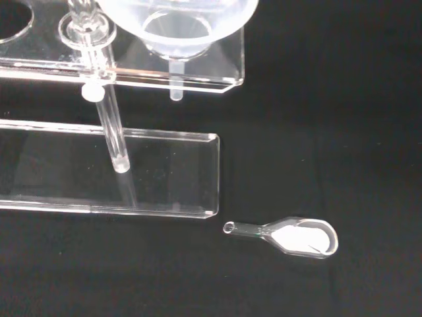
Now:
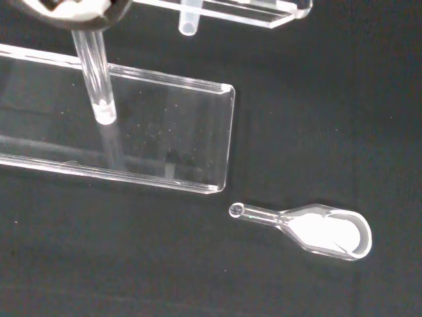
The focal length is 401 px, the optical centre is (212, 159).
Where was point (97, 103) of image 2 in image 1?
[115, 157]
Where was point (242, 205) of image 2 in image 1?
[232, 223]
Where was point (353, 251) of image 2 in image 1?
[326, 251]
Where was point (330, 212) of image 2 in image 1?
[300, 222]
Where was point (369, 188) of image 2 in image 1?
[333, 201]
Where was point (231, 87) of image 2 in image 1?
[216, 135]
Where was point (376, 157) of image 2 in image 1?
[336, 177]
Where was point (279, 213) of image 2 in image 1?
[261, 226]
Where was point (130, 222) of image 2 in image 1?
[147, 245]
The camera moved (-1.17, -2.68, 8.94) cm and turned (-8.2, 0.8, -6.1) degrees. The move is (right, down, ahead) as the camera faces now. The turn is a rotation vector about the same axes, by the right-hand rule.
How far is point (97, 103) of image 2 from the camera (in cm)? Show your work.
Same point in image 1: (115, 157)
Lens distortion: small
Without the rotation = (115, 157) rotated by (8.2, -0.8, 6.1) degrees = (112, 88)
Disparity in x = 112 - 97 = 15 px
Pixels from centre = 112 - 212 = -100 px
Depth = (focal length * move right - pixels from centre * move ahead) / disparity = (401 * (-1.17) - (-100) * 8.94) / 15 = (-469.17 - (-894)) / 15 = 424.83 / 15 = 28.3 cm
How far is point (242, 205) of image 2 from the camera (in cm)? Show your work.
Same point in image 1: (232, 223)
Lens distortion: small
Without the rotation = (232, 223) rotated by (8.2, -0.8, 6.1) degrees = (222, 167)
Disparity in y = 167 - 205 = -38 px
Pixels from centre = 167 - 159 = 8 px
Depth = (focal length * move down - pixels from centre * move ahead) / disparity = (401 * (-2.68) - 8 * 8.94) / (-38) = (-1074.68 - 71.52) / (-38) = -1146.2 / (-38) = 30.2 cm
